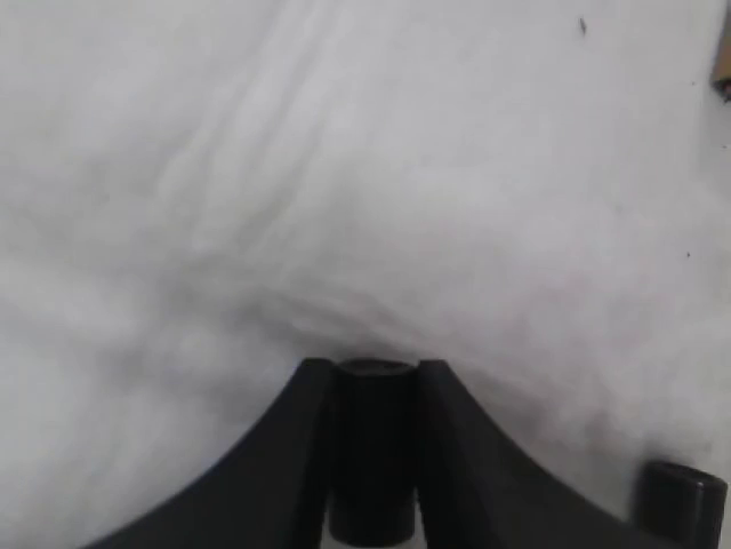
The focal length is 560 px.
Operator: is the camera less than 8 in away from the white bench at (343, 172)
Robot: yep
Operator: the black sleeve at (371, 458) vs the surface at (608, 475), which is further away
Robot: the surface at (608, 475)
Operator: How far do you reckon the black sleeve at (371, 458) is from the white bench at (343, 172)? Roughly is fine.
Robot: ~2 in
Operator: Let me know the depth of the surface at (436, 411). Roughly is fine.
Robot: ~4 in
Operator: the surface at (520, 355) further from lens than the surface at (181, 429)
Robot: yep
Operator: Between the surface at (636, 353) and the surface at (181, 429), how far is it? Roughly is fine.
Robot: ~4 in
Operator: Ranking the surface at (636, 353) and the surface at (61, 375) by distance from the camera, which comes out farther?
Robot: the surface at (636, 353)
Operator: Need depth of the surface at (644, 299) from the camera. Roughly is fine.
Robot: ~6 in
